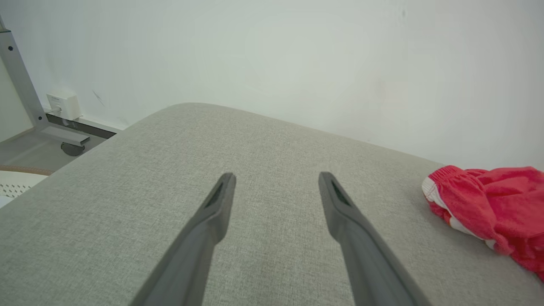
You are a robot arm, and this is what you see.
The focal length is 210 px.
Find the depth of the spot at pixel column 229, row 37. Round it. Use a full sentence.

In camera coordinates, the spot at pixel column 229, row 37 has a depth of 21 inches.

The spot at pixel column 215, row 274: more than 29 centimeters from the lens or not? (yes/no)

No.

